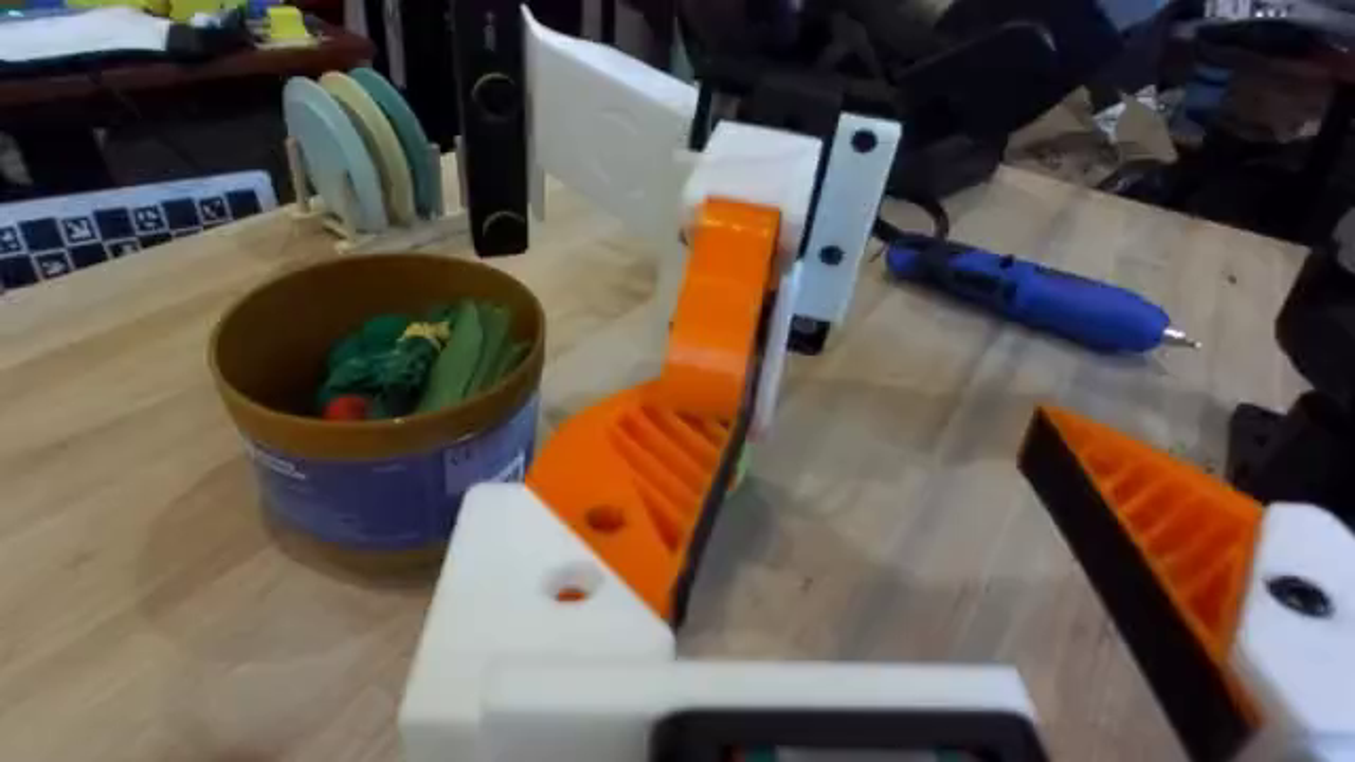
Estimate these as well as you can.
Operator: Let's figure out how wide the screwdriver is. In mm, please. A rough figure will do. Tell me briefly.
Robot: Maybe 43 mm.
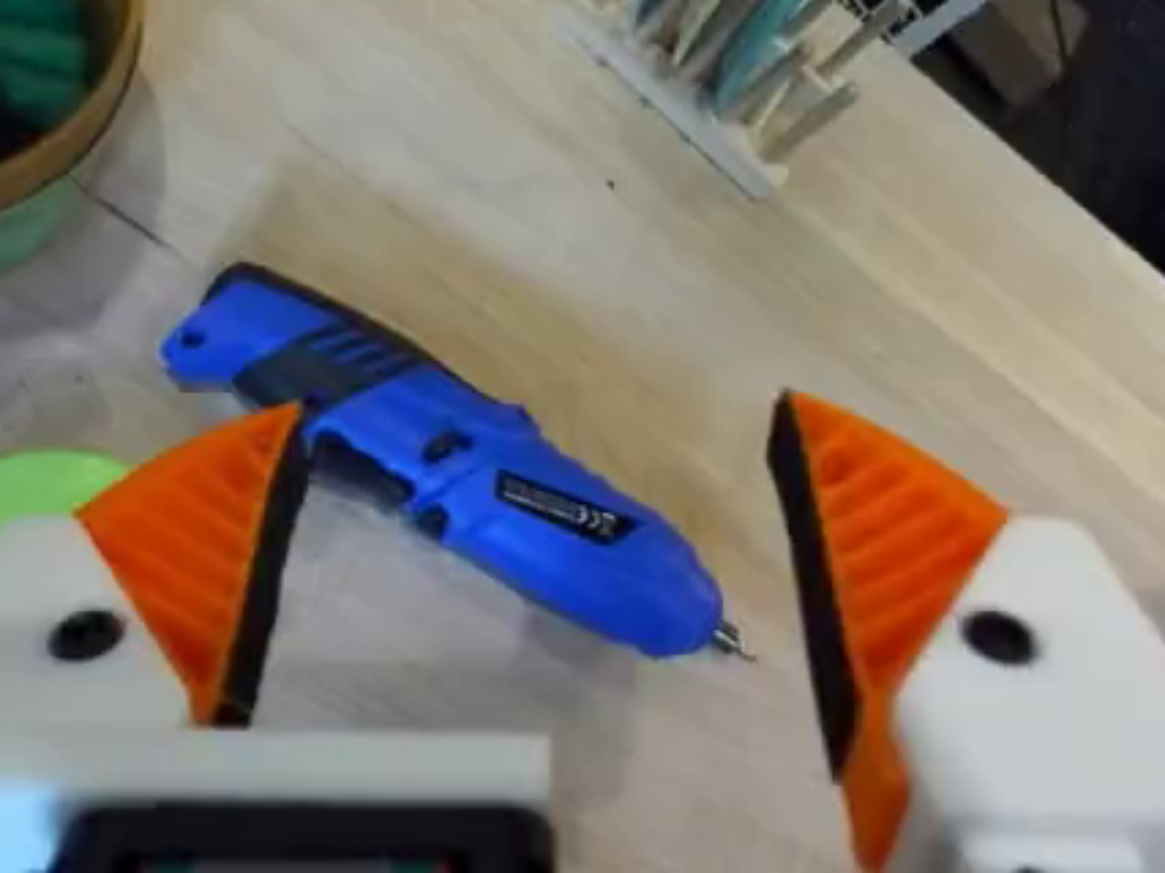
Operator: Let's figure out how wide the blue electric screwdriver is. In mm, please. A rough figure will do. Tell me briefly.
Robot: Maybe 49 mm.
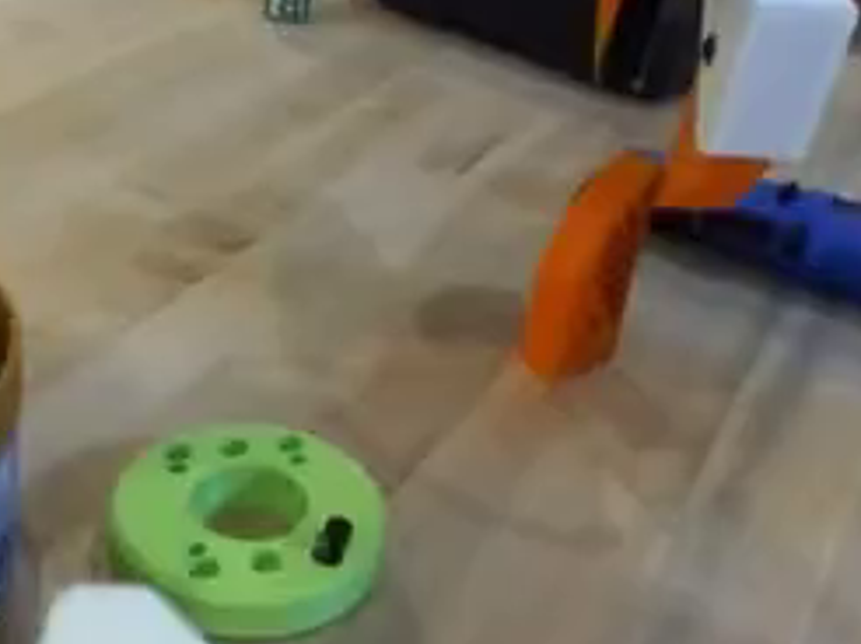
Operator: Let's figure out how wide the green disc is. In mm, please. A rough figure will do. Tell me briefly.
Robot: Maybe 84 mm.
